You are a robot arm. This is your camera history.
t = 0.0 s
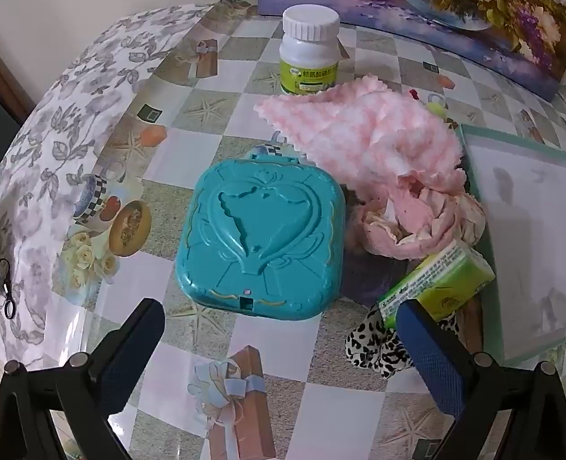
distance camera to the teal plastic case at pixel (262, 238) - 13 cm
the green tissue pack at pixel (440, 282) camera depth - 12 cm
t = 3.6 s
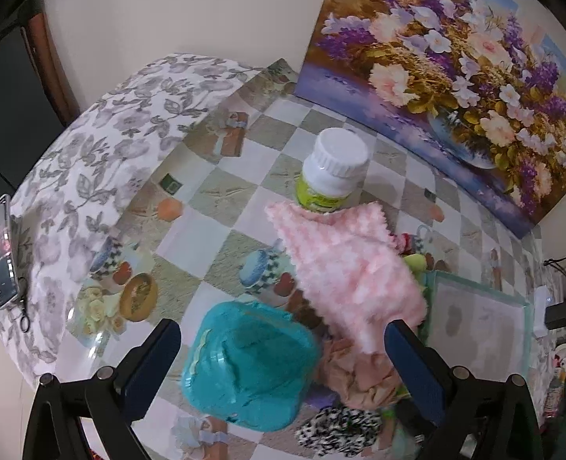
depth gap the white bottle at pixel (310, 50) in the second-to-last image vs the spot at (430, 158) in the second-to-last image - 4 cm
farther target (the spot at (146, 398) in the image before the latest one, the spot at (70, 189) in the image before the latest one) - The spot at (70, 189) in the image before the latest one
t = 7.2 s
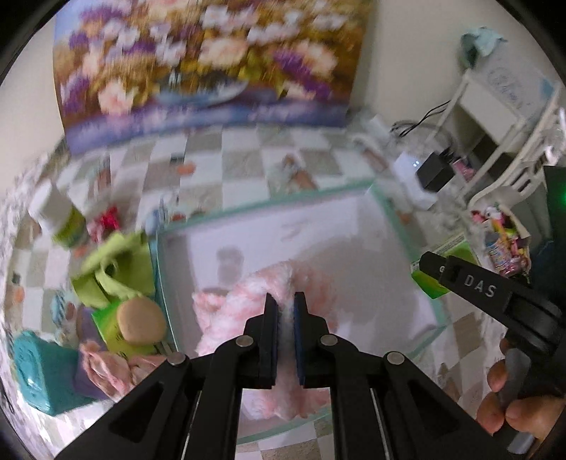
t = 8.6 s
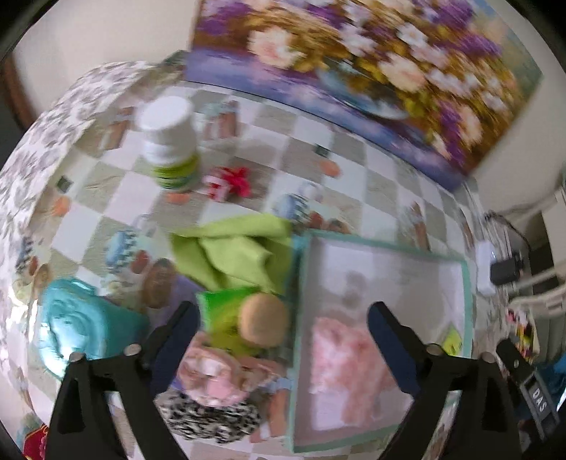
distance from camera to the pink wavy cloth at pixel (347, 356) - 17 cm
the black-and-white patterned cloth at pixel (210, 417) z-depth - 13 cm
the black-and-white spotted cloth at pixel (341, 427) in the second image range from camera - 16 cm
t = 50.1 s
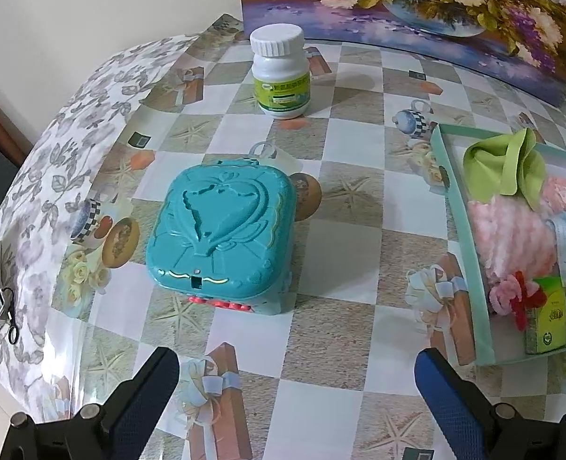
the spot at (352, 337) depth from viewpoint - 20 cm
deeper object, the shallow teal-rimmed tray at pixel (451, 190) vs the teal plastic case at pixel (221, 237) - The shallow teal-rimmed tray
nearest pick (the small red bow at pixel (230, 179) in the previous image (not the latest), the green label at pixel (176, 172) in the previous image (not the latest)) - The green label
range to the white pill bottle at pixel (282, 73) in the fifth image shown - 25 cm
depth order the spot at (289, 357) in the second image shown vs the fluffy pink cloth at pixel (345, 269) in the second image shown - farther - The fluffy pink cloth at pixel (345, 269) in the second image shown
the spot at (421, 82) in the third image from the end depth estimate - 35 cm
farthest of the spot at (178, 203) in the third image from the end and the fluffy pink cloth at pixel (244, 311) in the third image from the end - The spot at (178, 203) in the third image from the end
